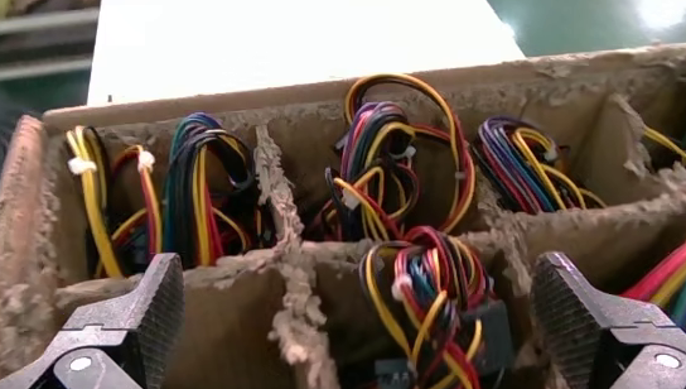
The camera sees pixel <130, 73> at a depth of 0.726 metres.
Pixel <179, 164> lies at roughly 0.216 metres from the camera.
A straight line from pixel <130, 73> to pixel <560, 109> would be 0.590 metres long.
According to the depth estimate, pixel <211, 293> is 0.215 metres from the camera.
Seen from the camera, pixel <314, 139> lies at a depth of 0.276 metres.
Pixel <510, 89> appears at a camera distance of 0.289 metres.
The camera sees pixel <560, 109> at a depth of 0.302 metres.
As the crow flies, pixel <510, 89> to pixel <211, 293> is 0.182 metres.
